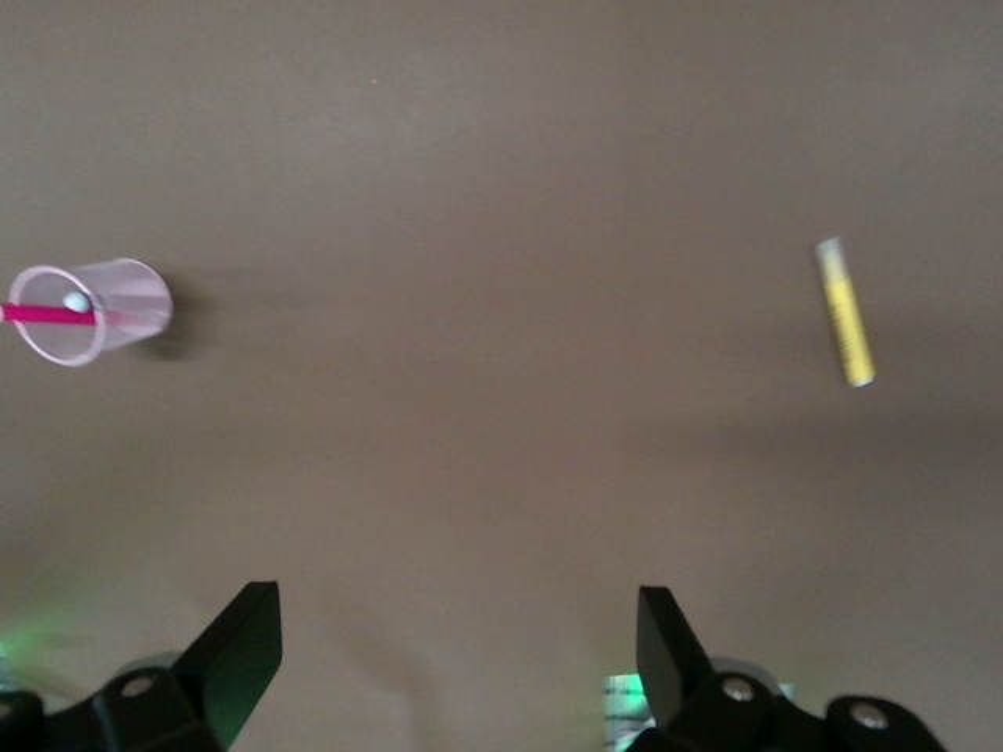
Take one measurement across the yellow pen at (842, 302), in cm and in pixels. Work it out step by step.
True size: about 13.1 cm
Edge pixels: (827, 241), (862, 384)
Size in the image = sqrt((862 - 827)^2 + (384 - 241)^2) = 147 px
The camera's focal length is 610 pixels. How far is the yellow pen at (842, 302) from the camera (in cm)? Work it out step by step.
Distance from the camera = focal length * true size / size in the image = 610 * 13.1 / 147 = 54.4 cm
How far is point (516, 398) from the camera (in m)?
0.599
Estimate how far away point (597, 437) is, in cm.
59.8
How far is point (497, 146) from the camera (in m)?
0.529
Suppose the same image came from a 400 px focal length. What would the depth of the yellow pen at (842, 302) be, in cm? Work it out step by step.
Distance from the camera = focal length * true size / size in the image = 400 * 13.1 / 147 = 35.6 cm
